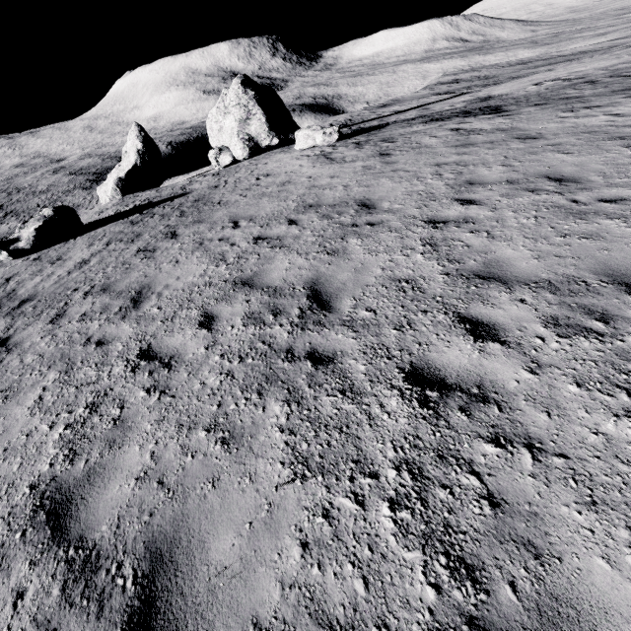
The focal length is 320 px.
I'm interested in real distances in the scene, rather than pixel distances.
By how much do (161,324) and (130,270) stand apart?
3654 millimetres

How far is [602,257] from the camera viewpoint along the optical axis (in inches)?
170

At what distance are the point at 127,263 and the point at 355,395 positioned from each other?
8.10m

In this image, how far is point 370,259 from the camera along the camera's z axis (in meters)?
5.75

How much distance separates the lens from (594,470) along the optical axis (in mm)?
2416

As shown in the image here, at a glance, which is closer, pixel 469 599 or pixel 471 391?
pixel 469 599

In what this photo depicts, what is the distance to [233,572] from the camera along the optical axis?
2.42 meters

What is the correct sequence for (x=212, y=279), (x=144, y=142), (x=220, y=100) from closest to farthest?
(x=212, y=279) < (x=220, y=100) < (x=144, y=142)

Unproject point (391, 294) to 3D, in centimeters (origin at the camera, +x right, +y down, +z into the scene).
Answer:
(116, -32, 478)

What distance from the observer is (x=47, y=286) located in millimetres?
8805

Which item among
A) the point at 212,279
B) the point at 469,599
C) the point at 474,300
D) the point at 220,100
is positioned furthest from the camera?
the point at 220,100

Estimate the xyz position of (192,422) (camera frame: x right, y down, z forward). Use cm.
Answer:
(-142, 124, 366)

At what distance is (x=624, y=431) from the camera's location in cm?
258

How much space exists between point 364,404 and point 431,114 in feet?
71.4

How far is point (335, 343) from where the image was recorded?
4.20m

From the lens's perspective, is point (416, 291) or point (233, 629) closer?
point (233, 629)

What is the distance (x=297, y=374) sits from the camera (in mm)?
3920

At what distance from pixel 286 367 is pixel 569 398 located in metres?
2.94

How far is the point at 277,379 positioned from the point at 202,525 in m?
1.66

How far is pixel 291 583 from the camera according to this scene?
2289 mm

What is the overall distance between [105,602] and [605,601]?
3441 mm

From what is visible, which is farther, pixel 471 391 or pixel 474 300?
pixel 474 300

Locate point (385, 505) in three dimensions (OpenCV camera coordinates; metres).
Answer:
(0.56, 1.54, 2.56)
